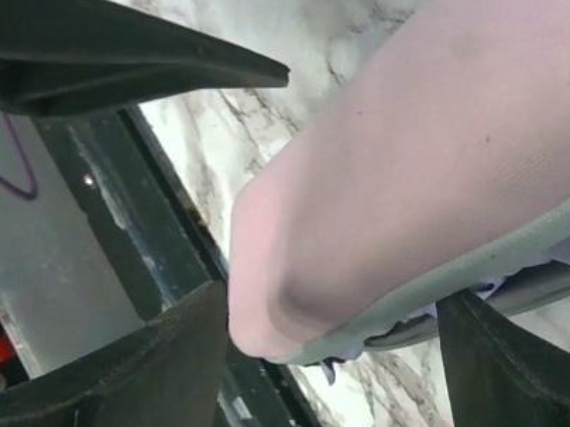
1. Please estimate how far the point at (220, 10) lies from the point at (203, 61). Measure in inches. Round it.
5
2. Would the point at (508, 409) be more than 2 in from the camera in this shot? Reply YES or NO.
YES
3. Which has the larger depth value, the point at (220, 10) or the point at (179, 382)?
point at (220, 10)
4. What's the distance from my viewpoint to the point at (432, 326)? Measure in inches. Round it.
8
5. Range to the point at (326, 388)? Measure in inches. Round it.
12
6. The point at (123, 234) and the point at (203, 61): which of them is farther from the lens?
point at (123, 234)
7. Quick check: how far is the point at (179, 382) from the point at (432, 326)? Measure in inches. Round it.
5
